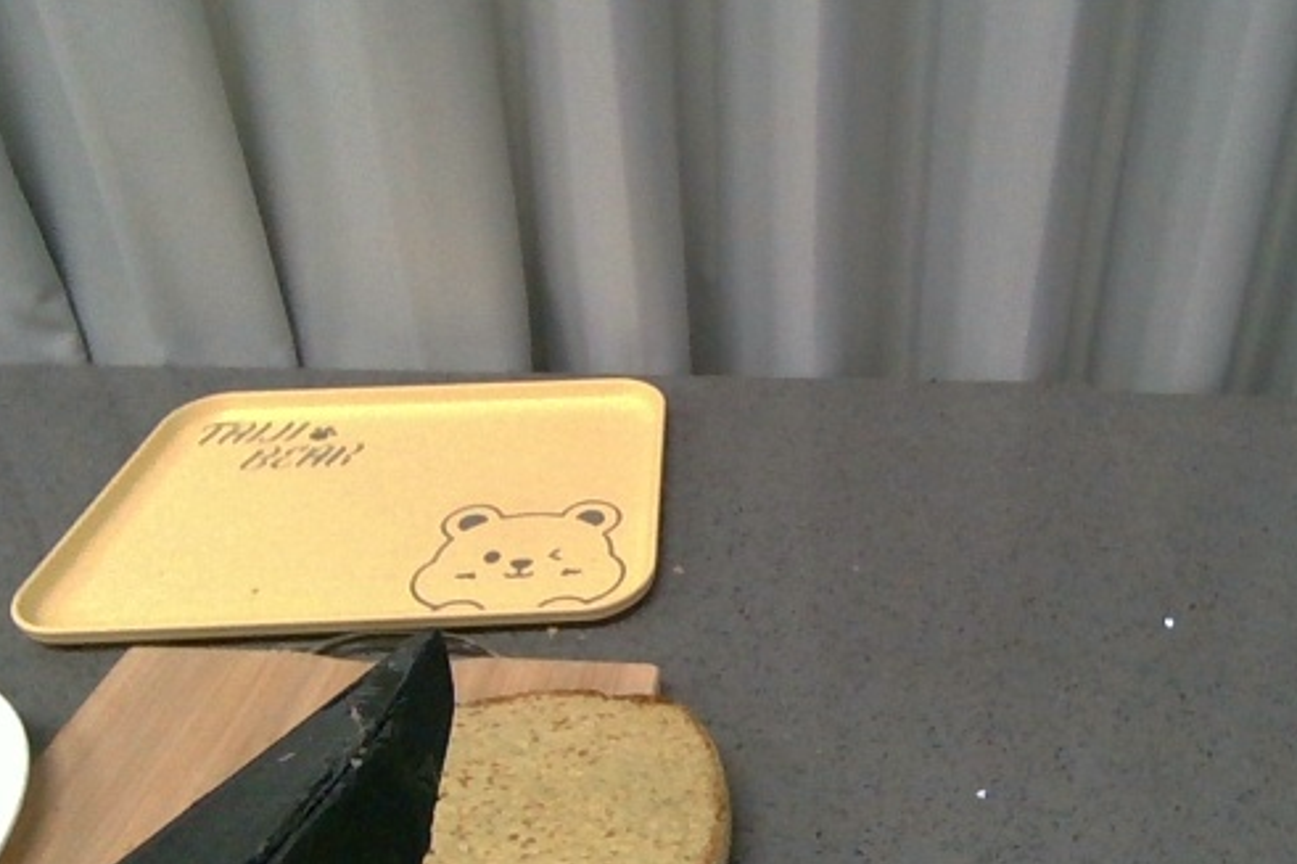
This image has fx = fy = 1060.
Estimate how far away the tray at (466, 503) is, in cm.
56.4
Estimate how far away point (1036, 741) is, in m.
0.432
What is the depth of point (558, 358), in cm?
73.5
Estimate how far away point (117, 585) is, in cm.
52.3
